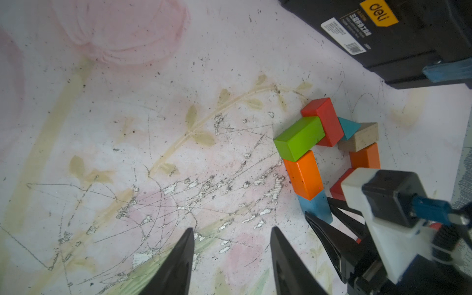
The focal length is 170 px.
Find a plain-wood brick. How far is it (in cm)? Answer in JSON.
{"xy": [362, 137], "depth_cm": 25.9}
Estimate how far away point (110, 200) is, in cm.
16.5
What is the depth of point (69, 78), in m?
0.146
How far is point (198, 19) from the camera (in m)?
0.181
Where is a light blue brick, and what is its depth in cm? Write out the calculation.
Location: (315, 207)
Edge pixels: (303, 212), (328, 204)
Span in pixels = √((328 - 303)² + (212 - 204)²) = 26 px
Physical span ≈ 3.8 cm
Distance from the camera = focal length · physical span / span in pixels = 170 · 3.8 / 26 = 24.8 cm
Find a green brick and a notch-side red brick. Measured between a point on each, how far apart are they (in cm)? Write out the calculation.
Green brick: pixel (299, 139), depth ≈ 21.1 cm
Notch-side red brick: pixel (326, 120), depth ≈ 22.5 cm
Offset across the image ≈ 4.9 cm
Depth offset = 22.5 - 21.1 = 1.4 cm
Straight-line distance = √(offset across the image² + depth offset²) = √(4.9² + 1.4²) = 5.1 cm
